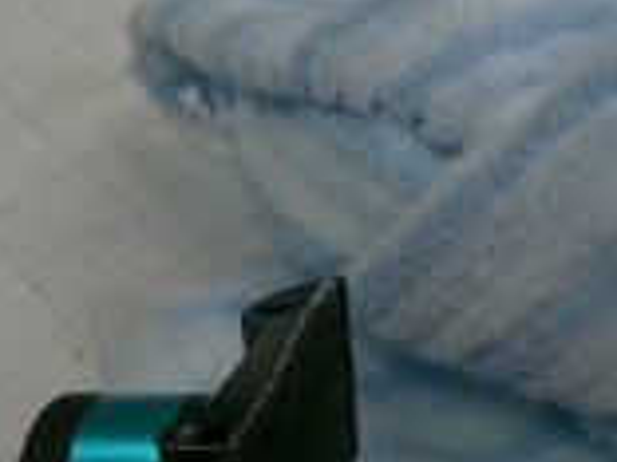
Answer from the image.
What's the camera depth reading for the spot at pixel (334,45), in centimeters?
Approximately 14.0 centimetres
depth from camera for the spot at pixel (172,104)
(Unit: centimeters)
Approximately 18.8 centimetres
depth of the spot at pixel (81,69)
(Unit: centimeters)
Approximately 22.5 centimetres
